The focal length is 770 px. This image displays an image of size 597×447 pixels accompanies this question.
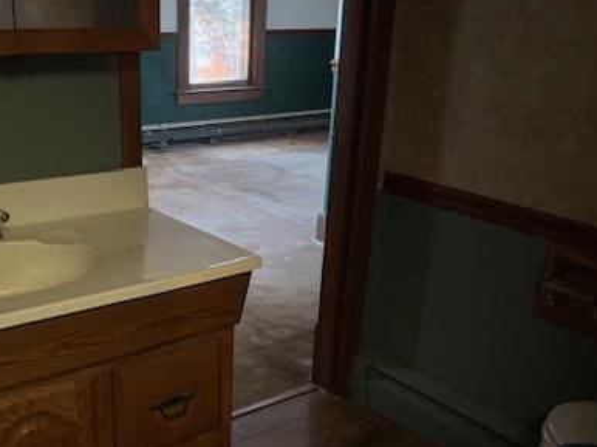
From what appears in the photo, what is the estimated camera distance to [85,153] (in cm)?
181

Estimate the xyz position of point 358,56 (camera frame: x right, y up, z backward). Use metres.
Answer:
(0.17, 0.48, -2.30)

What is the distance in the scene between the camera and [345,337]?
2536 millimetres

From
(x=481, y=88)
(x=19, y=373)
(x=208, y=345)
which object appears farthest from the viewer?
(x=481, y=88)

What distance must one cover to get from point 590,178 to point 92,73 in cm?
121

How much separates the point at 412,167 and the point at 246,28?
516 centimetres

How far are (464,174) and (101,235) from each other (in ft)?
3.46

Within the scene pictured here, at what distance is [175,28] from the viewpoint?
6572mm

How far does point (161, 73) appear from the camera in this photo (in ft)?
21.9

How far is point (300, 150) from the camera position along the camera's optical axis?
701 centimetres

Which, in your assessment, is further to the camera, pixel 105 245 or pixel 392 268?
pixel 392 268

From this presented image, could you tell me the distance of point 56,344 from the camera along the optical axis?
52.3 inches

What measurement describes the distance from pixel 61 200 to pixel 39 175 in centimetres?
7

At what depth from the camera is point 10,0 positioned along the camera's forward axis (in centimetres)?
152

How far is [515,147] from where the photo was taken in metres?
2.07

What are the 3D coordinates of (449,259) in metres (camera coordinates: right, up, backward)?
(0.43, -0.11, -2.27)

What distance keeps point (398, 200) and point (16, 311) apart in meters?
1.41

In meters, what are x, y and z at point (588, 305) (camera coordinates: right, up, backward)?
(0.71, -0.20, -1.96)

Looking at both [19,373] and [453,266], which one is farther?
[453,266]

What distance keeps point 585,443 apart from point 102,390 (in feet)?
3.13

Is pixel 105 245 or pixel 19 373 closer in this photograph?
pixel 19 373

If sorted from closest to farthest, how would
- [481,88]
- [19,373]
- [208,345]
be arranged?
[19,373]
[208,345]
[481,88]

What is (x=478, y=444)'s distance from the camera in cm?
222
